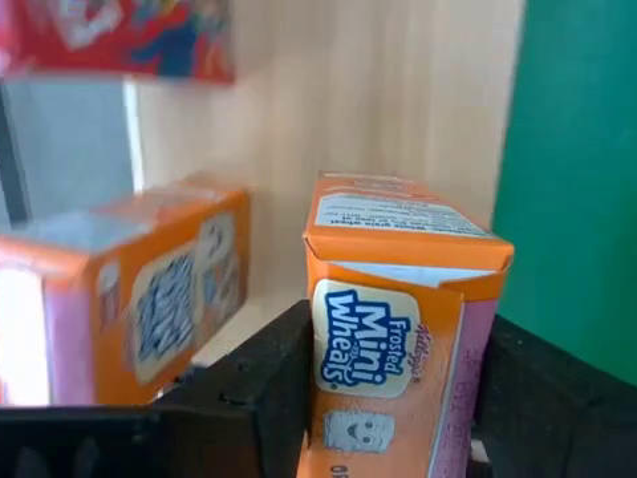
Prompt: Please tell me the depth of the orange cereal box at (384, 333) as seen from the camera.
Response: Roughly 8.1 cm.

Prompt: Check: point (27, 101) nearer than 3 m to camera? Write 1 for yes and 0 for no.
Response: 1

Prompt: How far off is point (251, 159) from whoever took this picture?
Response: Roughly 23.6 cm.

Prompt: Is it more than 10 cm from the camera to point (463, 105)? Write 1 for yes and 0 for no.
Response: 1

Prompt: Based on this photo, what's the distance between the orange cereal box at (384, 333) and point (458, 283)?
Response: Roughly 1.7 cm.

